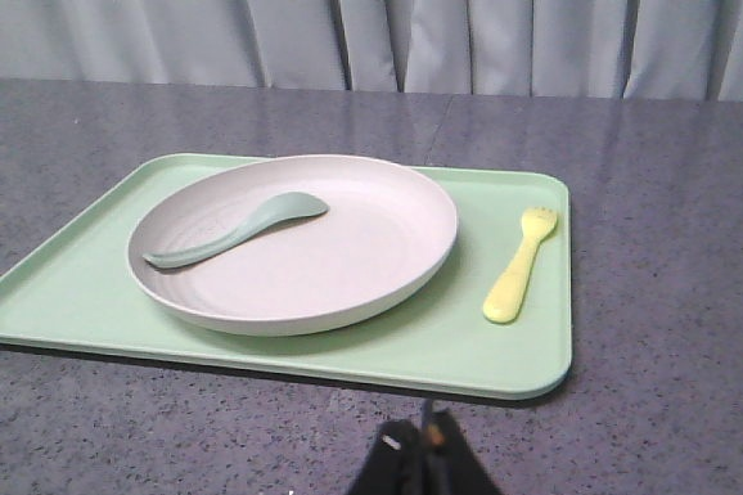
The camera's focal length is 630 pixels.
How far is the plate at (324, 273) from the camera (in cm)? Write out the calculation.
Physical size ≈ 21.6 cm
Edges: (127, 260), (456, 230)
Size in the image = √((456 - 127)² + (260 - 230)²) = 330 px
Distance from the camera = focal length · physical size / size in the image = 630 · 21.6 / 330 = 41.2 cm
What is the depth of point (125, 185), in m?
0.548
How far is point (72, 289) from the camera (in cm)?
43.6
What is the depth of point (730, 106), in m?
0.686
